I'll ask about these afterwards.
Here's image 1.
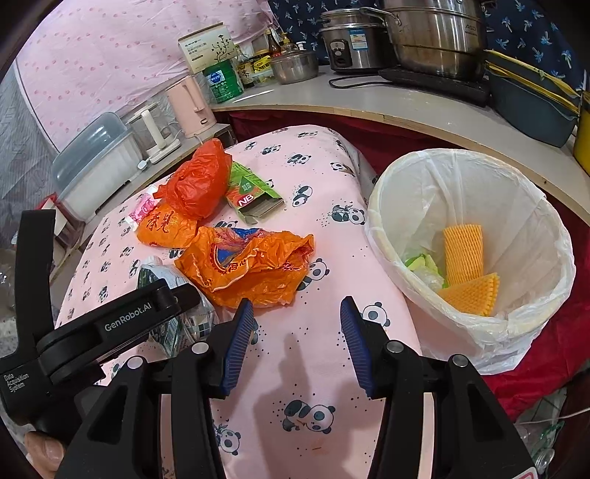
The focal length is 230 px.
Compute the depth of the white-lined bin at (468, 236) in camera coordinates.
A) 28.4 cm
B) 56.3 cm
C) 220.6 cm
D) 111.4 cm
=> A)
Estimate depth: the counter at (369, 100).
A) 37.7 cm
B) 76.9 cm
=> A)
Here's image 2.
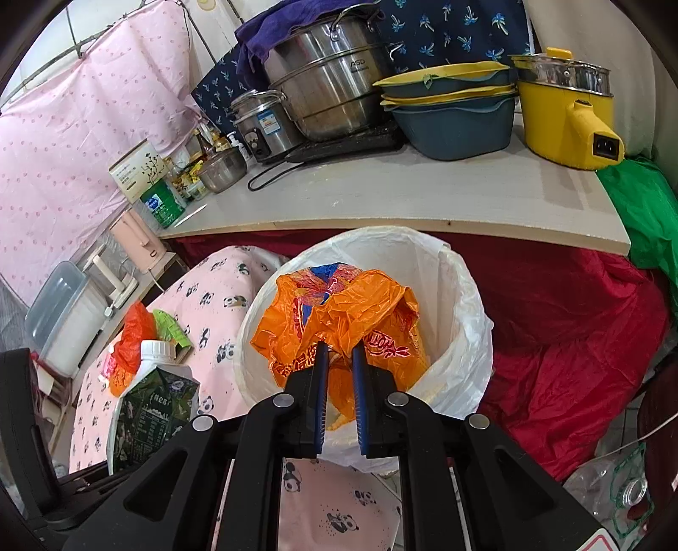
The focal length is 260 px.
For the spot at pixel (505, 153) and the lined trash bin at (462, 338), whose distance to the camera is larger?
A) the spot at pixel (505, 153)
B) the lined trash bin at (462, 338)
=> A)
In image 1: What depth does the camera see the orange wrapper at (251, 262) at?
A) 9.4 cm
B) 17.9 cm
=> B)
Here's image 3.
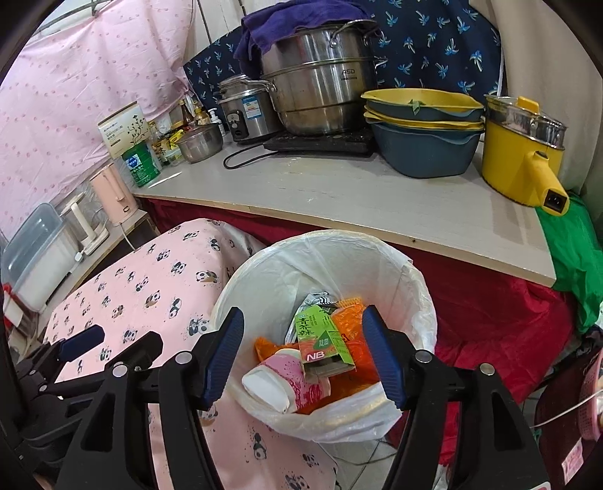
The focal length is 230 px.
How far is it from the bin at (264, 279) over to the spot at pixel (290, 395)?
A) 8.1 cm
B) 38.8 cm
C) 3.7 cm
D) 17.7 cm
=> D)
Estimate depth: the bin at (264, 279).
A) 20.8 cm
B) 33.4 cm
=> B)
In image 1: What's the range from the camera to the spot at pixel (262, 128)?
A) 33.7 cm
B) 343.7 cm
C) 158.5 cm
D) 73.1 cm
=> D)
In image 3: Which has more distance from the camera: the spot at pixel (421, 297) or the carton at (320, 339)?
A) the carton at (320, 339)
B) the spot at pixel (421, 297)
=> A)
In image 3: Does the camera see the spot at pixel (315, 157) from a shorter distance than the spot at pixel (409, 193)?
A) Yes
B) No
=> B)
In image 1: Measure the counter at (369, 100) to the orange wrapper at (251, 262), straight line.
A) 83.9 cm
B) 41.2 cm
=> B)
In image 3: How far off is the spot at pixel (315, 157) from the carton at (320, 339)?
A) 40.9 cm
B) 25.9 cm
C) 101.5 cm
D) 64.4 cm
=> A)
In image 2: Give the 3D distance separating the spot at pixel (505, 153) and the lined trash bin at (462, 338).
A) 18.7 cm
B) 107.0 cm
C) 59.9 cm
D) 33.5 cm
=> D)
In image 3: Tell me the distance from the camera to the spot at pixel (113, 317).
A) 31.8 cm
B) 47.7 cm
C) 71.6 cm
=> A)
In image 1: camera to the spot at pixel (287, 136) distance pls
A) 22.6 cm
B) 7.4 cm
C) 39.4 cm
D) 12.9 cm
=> C)
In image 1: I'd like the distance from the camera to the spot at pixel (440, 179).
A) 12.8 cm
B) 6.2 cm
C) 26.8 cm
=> C)
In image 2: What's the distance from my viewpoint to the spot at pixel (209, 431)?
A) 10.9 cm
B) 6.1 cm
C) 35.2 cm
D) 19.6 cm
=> B)
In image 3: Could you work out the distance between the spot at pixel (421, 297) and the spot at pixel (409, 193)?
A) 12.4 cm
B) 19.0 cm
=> B)
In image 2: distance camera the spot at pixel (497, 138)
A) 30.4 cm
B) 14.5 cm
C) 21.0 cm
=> A)
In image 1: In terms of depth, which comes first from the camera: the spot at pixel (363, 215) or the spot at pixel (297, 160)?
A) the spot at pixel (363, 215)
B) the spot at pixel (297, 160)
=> A)
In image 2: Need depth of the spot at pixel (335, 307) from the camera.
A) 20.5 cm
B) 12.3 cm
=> B)
